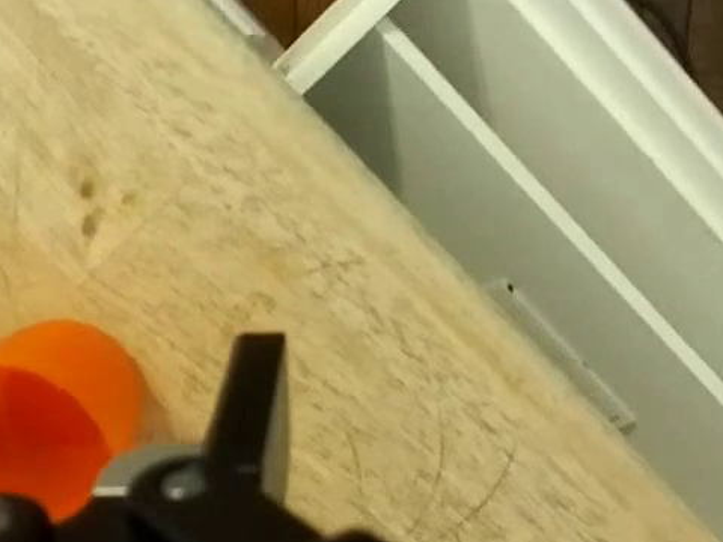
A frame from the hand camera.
distance camera the surface at (466, 48)
Approximately 54.9 cm.
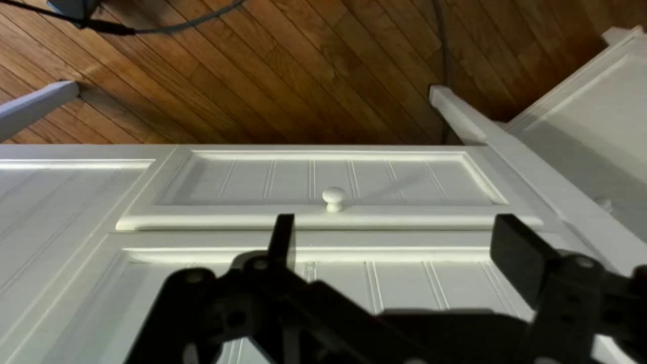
distance camera the topmost drawer at (333, 179)
Approximately 51.4 cm.
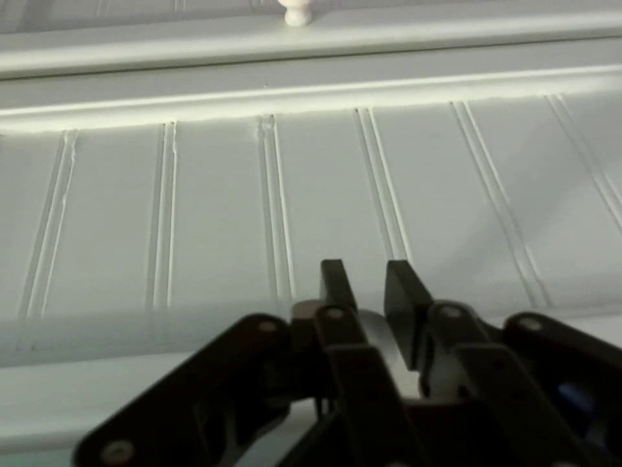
distance camera the topmost drawer at (211, 45)
Approximately 30.5 cm.
